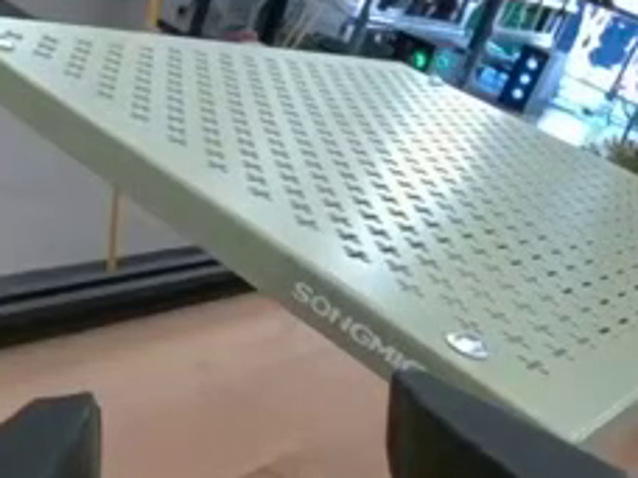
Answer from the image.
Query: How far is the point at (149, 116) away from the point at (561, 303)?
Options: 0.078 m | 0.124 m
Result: 0.124 m
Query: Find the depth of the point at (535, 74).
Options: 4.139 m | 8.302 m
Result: 4.139 m
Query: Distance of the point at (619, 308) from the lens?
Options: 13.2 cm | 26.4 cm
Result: 26.4 cm
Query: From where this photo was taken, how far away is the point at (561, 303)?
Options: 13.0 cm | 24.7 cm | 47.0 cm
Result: 24.7 cm
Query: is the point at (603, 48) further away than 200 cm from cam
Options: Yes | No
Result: Yes
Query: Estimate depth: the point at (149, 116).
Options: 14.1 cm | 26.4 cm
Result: 26.4 cm
